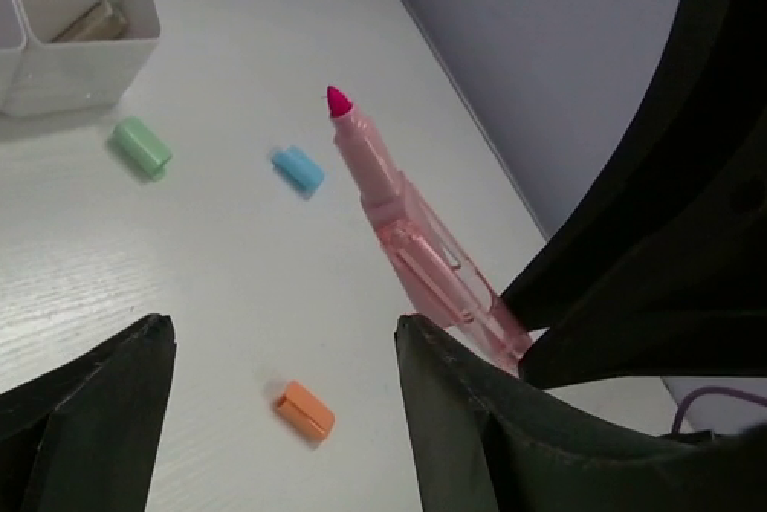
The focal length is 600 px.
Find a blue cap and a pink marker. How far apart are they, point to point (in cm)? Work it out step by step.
Blue cap: at (294, 165), depth: about 49.9 cm
Pink marker: at (446, 288), depth: about 16.3 cm
Difference across the image: about 9.9 cm
Depth difference = 49.9 - 16.3 = 33.6 cm
Total distance = sqrt(difference across the image^2 + depth difference^2) = sqrt(9.9^2 + 33.6^2) = 35.0 cm
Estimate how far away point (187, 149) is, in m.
0.456
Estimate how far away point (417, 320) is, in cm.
13.4
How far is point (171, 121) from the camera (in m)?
0.459
